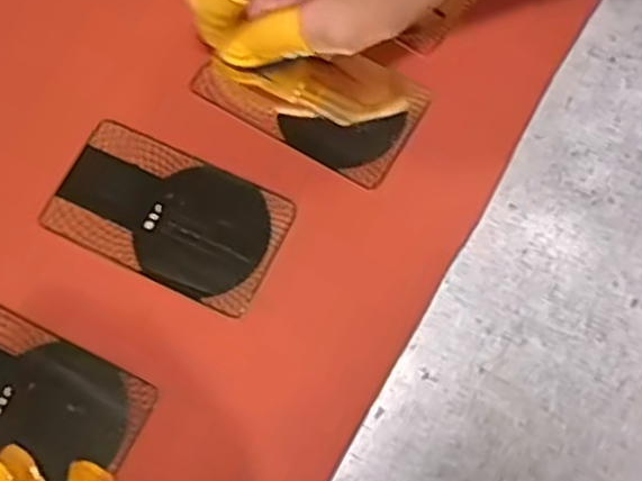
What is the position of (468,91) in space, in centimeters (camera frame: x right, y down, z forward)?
(5.9, -5.9, 31.4)

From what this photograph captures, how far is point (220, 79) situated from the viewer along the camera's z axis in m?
0.317

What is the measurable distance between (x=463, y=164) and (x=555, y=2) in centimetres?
8.6

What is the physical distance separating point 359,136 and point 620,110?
0.107 metres

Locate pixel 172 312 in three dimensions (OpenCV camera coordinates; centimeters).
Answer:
(-5.2, 2.5, 29.0)

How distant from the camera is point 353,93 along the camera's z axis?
315mm

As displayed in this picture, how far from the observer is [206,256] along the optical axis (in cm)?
29.7

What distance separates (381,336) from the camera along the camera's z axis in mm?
293

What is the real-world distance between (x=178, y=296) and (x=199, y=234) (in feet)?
0.080

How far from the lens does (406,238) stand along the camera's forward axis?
30.0 centimetres

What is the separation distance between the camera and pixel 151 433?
0.904 feet

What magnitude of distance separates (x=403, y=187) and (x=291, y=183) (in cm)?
4.2

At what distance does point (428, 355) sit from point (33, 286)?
0.145m

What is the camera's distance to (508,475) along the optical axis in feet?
0.918

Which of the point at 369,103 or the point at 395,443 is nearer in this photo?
the point at 395,443

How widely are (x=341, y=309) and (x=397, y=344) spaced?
0.024 meters

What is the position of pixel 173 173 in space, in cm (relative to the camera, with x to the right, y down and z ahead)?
(-5.6, -2.6, 30.7)

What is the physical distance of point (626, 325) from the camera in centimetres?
29.3

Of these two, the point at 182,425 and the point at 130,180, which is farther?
the point at 130,180

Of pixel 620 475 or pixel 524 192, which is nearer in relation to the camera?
pixel 620 475

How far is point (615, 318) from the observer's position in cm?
29.3
